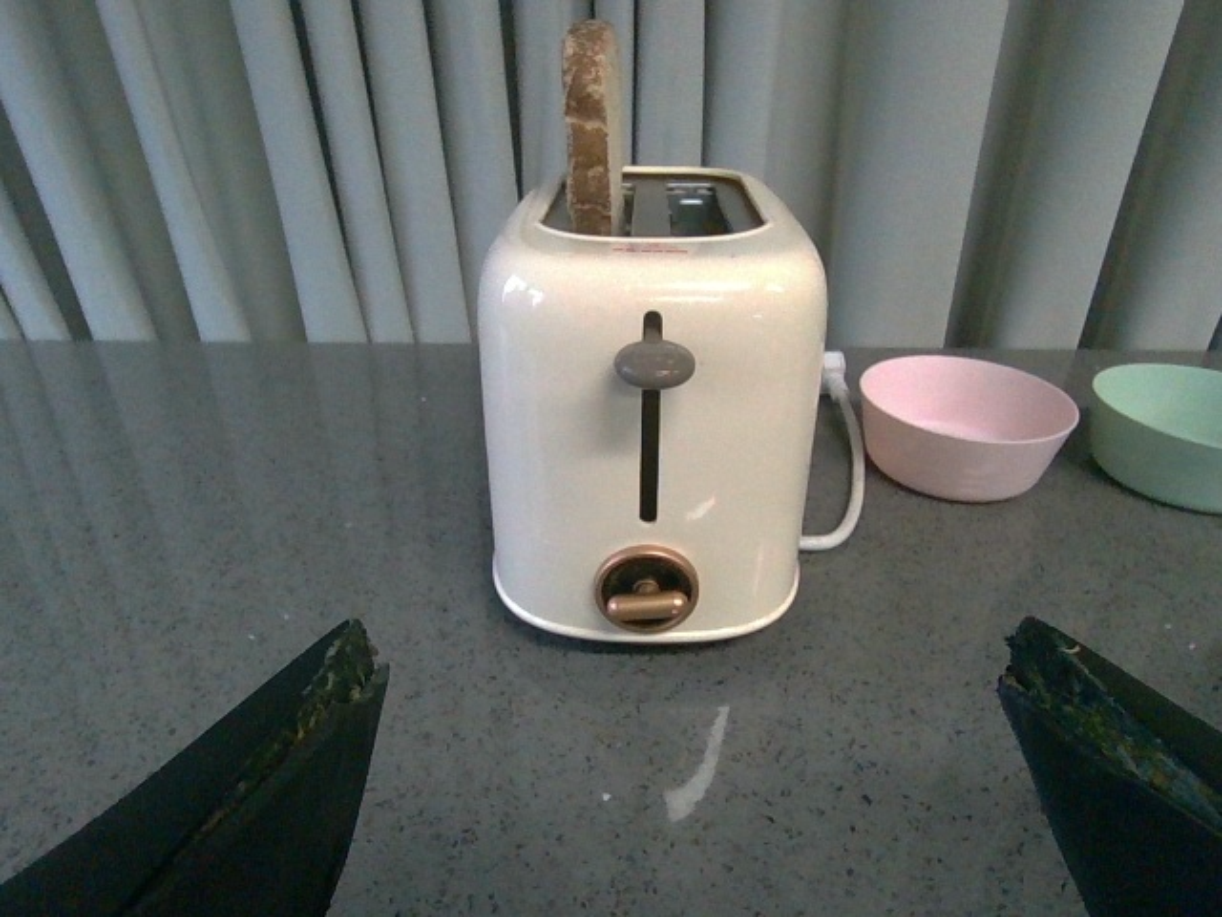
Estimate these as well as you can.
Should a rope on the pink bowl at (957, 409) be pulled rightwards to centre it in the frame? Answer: No.
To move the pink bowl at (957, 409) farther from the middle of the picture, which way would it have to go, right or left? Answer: Right.
